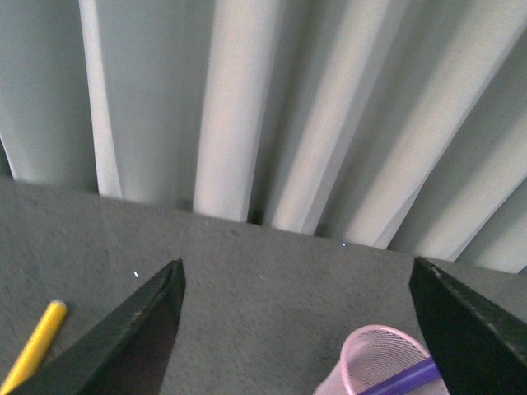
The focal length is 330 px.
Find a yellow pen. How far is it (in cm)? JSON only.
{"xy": [38, 350], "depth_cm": 29.9}
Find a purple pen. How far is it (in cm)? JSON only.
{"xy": [404, 379], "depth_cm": 26.8}
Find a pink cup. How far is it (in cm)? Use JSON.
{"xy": [375, 361], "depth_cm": 29.9}
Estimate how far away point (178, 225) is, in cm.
48.7
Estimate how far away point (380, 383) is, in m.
0.283
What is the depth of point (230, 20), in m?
0.344
